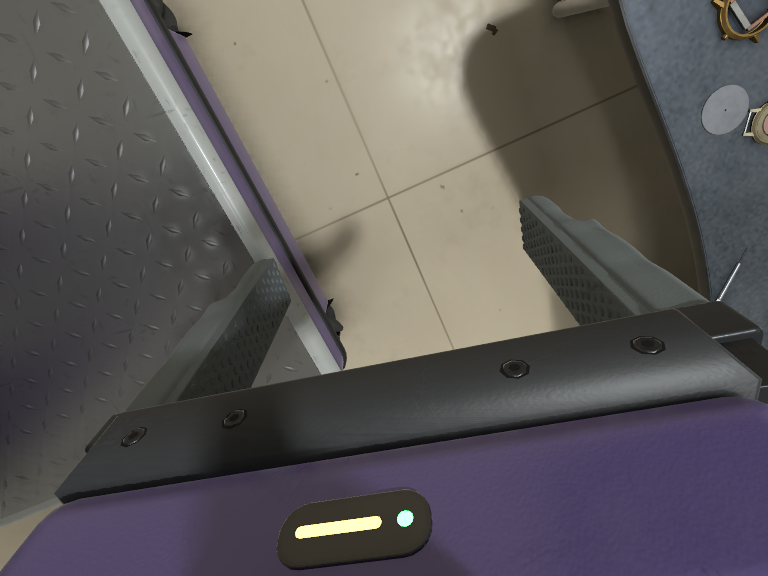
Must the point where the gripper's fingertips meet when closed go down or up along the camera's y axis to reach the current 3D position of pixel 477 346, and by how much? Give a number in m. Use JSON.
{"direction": "down", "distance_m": 0.026}

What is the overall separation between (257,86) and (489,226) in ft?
1.243

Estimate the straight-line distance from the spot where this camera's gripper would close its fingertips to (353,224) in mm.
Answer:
435

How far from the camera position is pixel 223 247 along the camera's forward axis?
1.384 feet

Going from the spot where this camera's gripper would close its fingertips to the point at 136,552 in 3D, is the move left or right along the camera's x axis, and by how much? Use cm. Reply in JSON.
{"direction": "left", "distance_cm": 3.9}

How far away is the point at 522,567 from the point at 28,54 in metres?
0.505

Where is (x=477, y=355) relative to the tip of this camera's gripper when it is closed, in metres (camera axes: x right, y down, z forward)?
(0.011, 0.028, -0.112)

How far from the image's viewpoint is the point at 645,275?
0.099 metres

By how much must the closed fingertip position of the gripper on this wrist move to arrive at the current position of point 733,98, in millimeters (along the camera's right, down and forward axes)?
(256, -127, 120)

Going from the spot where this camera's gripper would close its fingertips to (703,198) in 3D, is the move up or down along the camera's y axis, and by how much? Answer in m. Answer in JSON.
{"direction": "up", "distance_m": 0.058}

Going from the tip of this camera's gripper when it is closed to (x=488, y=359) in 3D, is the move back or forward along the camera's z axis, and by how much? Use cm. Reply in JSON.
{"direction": "back", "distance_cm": 11.4}

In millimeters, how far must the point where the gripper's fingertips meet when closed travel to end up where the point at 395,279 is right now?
459

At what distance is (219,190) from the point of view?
15.79 inches

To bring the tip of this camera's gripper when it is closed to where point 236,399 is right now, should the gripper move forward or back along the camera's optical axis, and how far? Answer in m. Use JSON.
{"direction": "back", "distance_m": 0.106}

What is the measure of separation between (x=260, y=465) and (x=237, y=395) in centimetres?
2.0

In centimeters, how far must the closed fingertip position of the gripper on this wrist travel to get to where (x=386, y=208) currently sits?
42.9

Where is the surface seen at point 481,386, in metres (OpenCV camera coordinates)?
(0.016, 0.016, 0.065)

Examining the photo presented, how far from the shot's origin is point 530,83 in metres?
0.545

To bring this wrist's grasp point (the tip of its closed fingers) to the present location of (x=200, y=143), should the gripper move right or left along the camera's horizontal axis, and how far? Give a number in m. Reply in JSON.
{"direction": "left", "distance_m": 0.181}

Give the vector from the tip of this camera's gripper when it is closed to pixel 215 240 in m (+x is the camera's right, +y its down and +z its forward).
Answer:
(-0.180, -0.033, 0.234)
